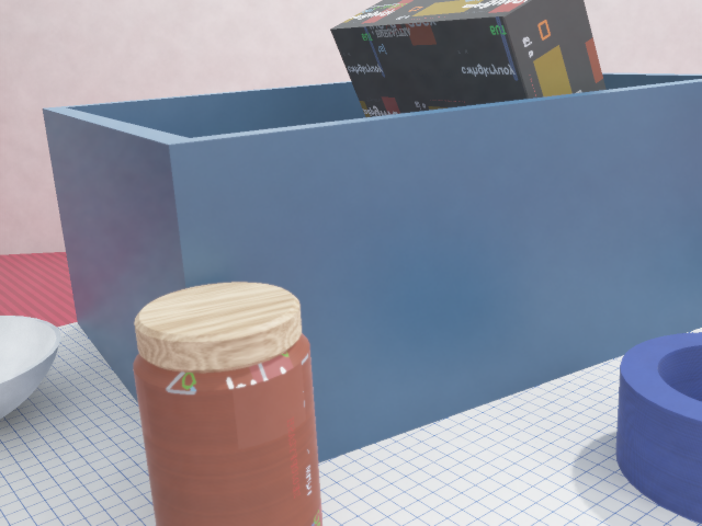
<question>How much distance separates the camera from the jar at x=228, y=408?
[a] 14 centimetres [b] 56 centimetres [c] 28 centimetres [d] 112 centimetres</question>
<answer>c</answer>
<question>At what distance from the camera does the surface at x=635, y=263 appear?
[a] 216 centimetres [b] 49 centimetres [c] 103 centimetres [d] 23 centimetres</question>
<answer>b</answer>
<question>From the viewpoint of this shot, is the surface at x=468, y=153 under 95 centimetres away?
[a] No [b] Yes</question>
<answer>b</answer>
